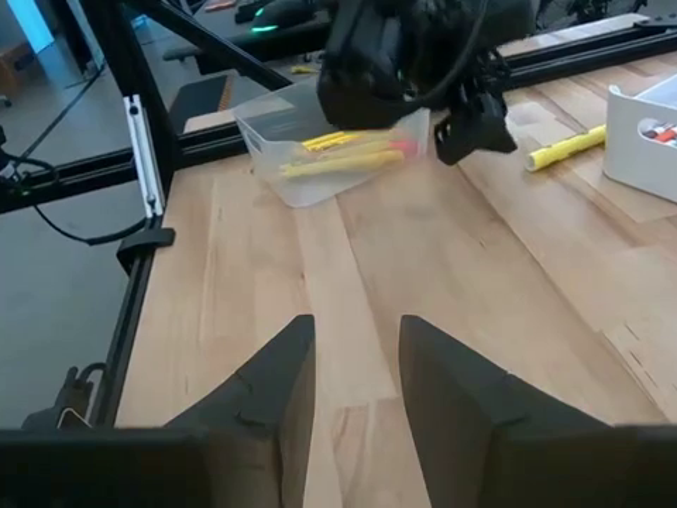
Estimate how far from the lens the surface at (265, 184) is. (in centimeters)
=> 53.6 centimeters
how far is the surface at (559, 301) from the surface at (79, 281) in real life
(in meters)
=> 2.000 meters
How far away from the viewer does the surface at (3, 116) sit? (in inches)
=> 155.1 inches
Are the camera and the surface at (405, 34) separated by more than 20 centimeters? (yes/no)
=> yes
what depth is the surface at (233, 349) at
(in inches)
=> 13.6 inches
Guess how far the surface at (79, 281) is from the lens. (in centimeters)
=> 188.7 centimeters
